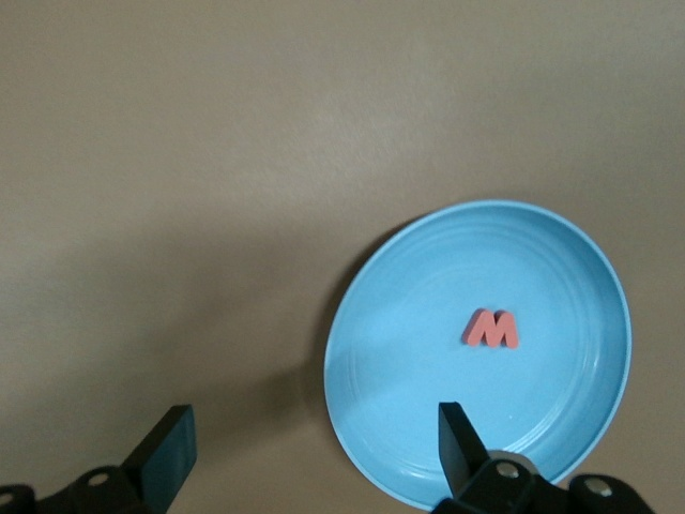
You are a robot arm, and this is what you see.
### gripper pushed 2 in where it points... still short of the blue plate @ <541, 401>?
Yes.

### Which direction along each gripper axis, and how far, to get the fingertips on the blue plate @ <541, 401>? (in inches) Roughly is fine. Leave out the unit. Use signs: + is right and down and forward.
[6, 2, 4]

